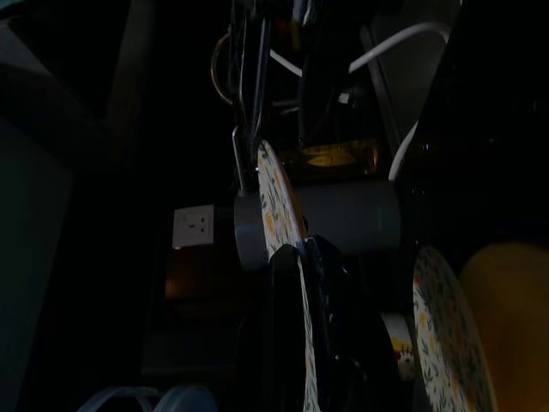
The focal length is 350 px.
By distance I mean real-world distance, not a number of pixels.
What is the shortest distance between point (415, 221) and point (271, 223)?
31.6cm

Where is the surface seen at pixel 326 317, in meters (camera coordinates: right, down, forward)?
(0.011, 0.024, 0.075)

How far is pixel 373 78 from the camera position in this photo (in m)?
0.674

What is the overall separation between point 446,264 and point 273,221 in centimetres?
12.7

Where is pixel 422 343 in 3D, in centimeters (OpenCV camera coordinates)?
(11.3, 10.7, 27.1)

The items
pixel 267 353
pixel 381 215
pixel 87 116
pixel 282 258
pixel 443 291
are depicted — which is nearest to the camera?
pixel 267 353

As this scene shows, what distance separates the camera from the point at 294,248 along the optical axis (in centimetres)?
10.6

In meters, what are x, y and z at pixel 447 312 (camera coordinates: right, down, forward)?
(0.111, 0.070, 0.228)

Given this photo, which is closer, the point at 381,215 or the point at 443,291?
the point at 443,291

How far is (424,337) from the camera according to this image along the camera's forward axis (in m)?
0.260

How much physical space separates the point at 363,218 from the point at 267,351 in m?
0.456

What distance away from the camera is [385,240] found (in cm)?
49.4

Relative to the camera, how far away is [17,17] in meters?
0.485

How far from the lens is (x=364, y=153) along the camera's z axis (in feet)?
2.047

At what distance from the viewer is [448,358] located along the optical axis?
0.754 ft

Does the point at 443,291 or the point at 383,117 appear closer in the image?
the point at 443,291

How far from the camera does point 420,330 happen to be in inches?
10.04

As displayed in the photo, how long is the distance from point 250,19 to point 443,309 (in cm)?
21.0

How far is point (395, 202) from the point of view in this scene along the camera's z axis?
1.695ft

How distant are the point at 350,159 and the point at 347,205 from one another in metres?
0.133

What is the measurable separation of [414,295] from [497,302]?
0.252ft

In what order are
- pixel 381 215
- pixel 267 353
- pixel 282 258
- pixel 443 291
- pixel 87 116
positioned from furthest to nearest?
pixel 87 116 → pixel 381 215 → pixel 443 291 → pixel 282 258 → pixel 267 353
